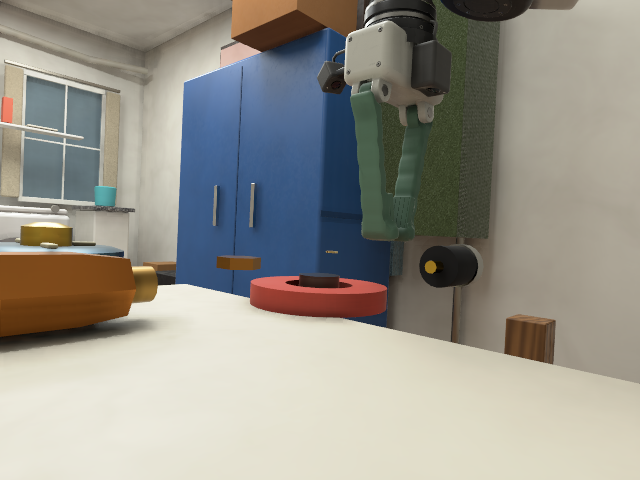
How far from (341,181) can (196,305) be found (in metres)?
1.922

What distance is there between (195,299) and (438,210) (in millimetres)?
1780

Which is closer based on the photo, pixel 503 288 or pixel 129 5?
pixel 503 288

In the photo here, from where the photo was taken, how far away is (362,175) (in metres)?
0.368

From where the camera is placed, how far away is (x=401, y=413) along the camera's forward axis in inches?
6.13

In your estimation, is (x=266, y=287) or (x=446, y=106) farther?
(x=446, y=106)

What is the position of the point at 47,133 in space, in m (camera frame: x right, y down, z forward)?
(-2.576, -1.007, 4.079)

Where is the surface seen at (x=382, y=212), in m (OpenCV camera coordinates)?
(0.053, -0.023, 0.362)

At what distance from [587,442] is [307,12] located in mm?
2192

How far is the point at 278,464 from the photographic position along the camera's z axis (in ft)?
0.387

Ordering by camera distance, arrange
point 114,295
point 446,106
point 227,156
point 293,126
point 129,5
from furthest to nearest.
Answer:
point 129,5
point 227,156
point 293,126
point 446,106
point 114,295

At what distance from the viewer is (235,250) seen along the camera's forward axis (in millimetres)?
2565

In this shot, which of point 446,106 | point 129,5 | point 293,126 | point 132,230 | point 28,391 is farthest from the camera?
point 132,230

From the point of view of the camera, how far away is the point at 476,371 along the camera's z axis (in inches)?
8.25

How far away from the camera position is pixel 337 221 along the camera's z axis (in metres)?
2.217

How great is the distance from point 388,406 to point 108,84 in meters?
5.502

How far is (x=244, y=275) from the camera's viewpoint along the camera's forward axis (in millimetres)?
2503

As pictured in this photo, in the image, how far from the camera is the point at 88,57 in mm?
4522

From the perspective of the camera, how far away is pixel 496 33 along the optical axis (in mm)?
2186

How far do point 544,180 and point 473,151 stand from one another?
42.5 centimetres

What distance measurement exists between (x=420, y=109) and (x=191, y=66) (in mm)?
4539

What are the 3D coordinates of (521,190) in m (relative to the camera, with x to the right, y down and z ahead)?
(1.040, -0.256, 2.228)

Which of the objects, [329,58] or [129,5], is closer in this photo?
[329,58]
